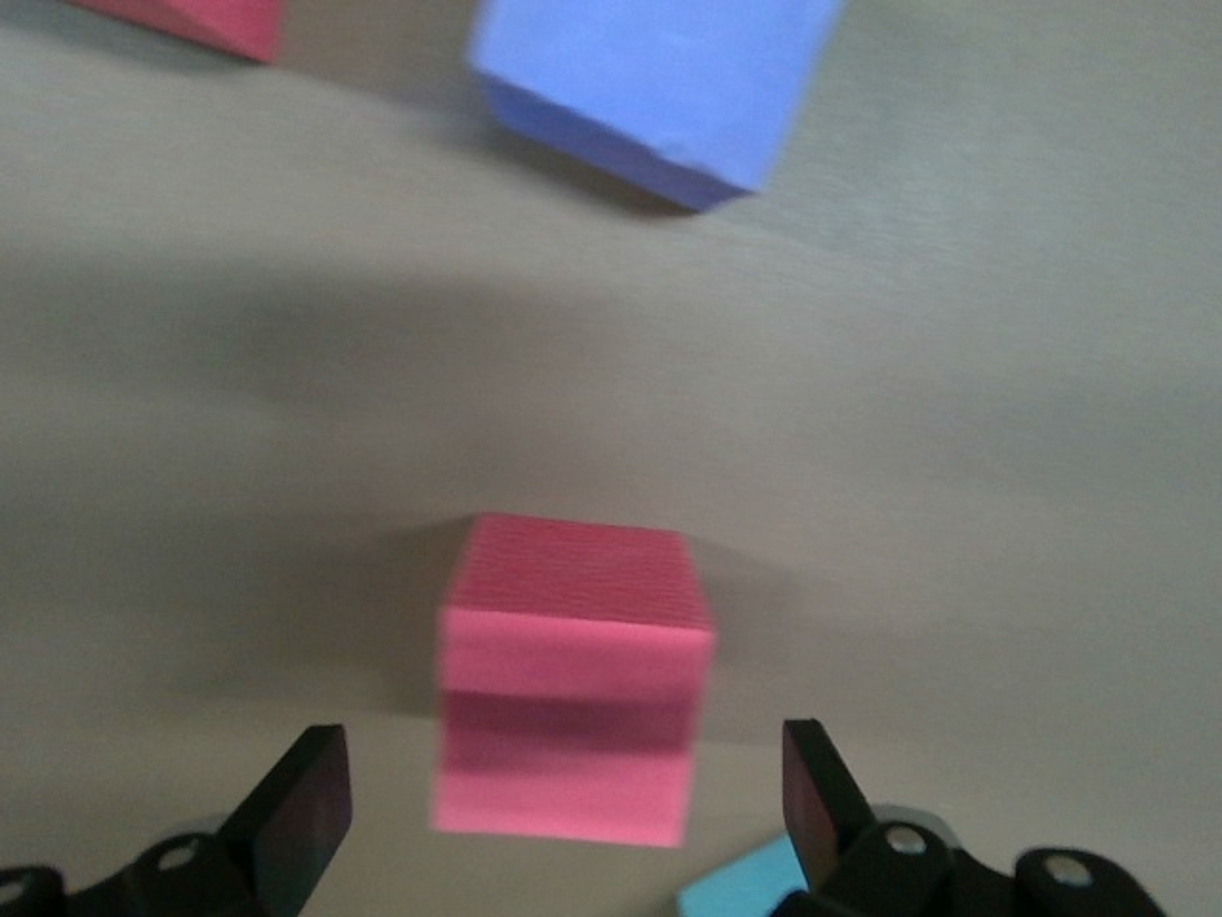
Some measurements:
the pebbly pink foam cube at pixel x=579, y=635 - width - 5.8 centimetres
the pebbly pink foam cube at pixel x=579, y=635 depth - 16.1 centimetres
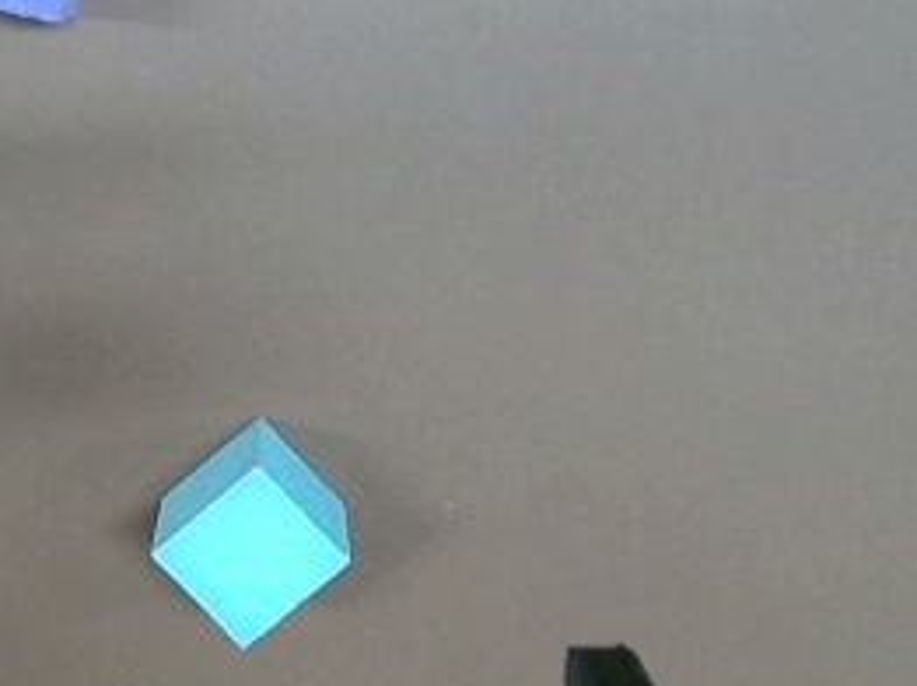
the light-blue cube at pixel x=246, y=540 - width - 7.4 centimetres
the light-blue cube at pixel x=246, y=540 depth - 56.7 centimetres
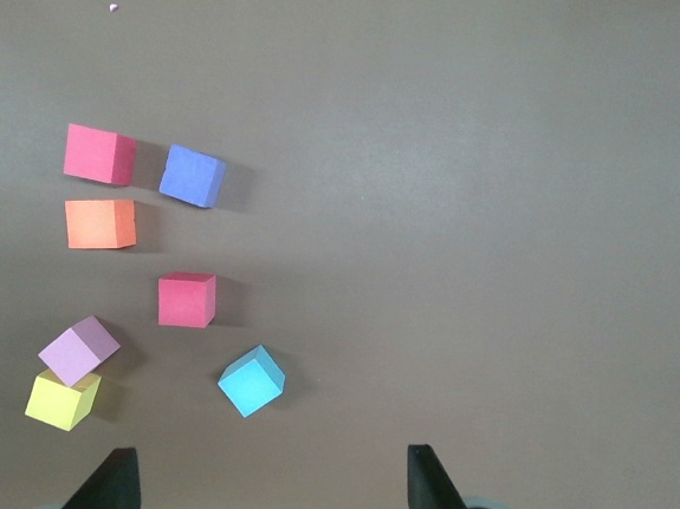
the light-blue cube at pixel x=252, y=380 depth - 58.8 centimetres
